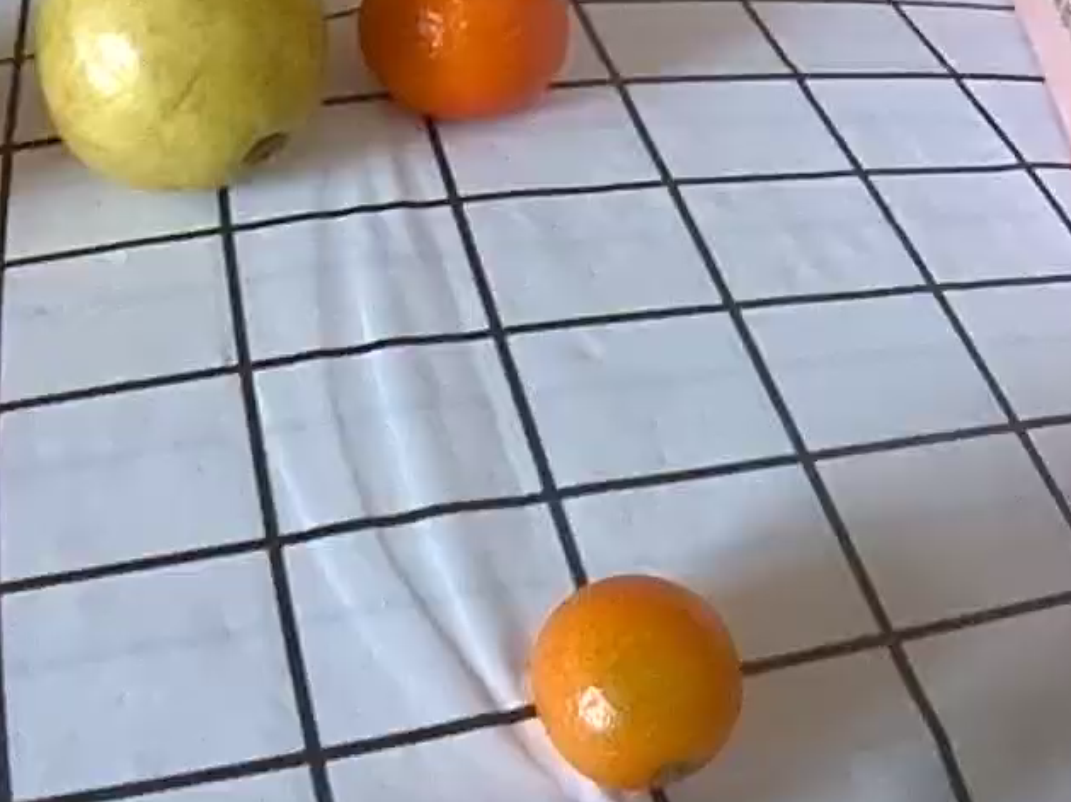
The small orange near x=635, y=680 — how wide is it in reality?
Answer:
roughly 2.9 centimetres
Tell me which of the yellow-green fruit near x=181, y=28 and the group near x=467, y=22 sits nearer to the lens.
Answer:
The yellow-green fruit.
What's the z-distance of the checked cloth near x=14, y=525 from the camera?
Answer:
Around 19.4 centimetres.
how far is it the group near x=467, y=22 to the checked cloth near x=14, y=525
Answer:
It's about 13.6 centimetres.
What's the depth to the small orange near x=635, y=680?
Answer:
Approximately 17.2 centimetres.
